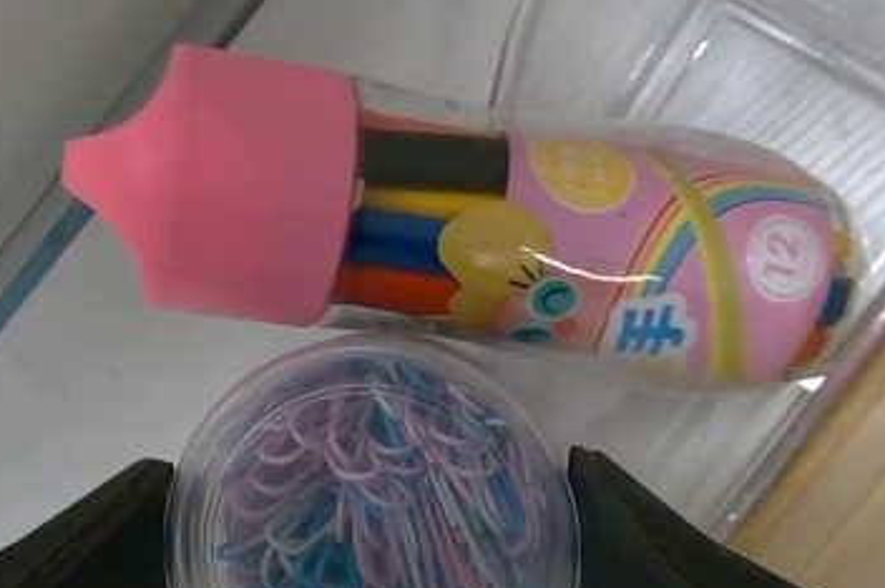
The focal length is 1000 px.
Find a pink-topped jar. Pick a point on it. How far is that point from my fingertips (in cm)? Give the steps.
Where the fingertips would meet: pixel (374, 477), depth ≈ 14.9 cm
Pink-topped jar: pixel (285, 192), depth ≈ 14.2 cm
Forward = object depth - fingertip depth = 14.2 - 14.9 = -0.7 cm
Right of the fingertips ≈ -1.3 cm
Down from the fingertips ≈ -4.2 cm
Total distance = √(forward² + right² + down²) = √((-0.7)² + (-1.3)² + (-4.2)²) = 4.5 cm
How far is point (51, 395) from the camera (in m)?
0.304
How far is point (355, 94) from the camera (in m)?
0.149
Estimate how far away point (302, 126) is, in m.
0.142
